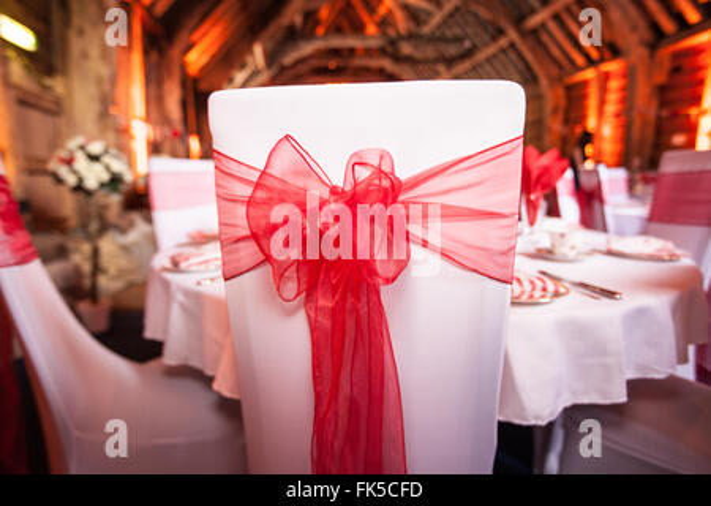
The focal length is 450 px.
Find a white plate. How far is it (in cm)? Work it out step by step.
Position in the image: (558, 256)
Edges: (530, 253), (590, 255)
Apparent size = √((590 − 530)² + (255 − 253)²) = 60 px
Physical size ≈ 15.4 cm
Depth = focal length × physical size / apparent size = 450 × 15.4 / 60 = 115.5 cm
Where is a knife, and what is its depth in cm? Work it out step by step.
Position in the image: (586, 286)
Edges: (539, 272), (621, 298)
Apparent size = √((621 − 539)² + (298 − 272)²) = 86 px
Physical size ≈ 16.0 cm
Depth = focal length × physical size / apparent size = 450 × 16.0 / 86 = 83.7 cm
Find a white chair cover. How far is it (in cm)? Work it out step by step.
Position in the image: (414, 302)
Edges: (367, 84), (411, 470)
Apparent size = √((411 − 367)² + (470 − 84)²) = 388 px
Physical size ≈ 54.2 cm
Depth = focal length × physical size / apparent size = 450 × 54.2 / 388 = 62.9 cm
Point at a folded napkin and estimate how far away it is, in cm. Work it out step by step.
Position in the image: (539, 177)
Edges: (528, 222), (549, 151)
Apparent size = √((549 − 528)² + (222 − 151)²) = 74 px
Physical size ≈ 19.3 cm
Depth = focal length × physical size / apparent size = 450 × 19.3 / 74 = 117.4 cm
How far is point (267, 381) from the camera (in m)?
0.661
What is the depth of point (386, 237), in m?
0.585
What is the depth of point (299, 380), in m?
0.651
